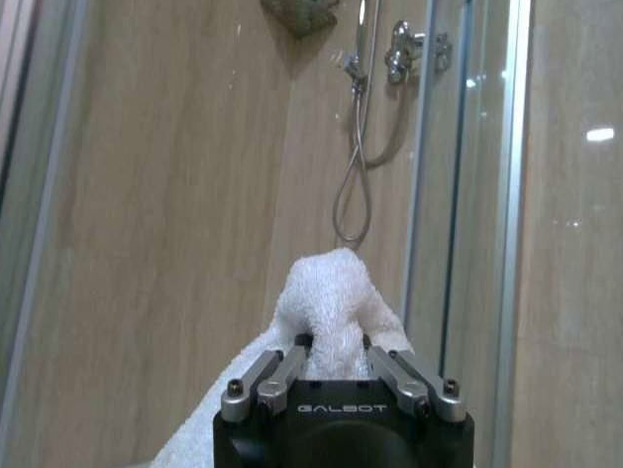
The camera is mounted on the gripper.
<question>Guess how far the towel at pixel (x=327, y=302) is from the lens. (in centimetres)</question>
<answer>21.7 centimetres</answer>
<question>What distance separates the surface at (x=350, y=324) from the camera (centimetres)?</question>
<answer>21.3 centimetres</answer>
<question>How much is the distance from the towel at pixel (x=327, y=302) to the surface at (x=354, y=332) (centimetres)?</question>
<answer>2.3 centimetres</answer>
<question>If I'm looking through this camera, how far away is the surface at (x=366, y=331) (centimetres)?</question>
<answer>22.2 centimetres</answer>
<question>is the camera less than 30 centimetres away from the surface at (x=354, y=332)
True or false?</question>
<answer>true</answer>
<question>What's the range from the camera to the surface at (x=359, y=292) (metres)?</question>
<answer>0.225 metres</answer>
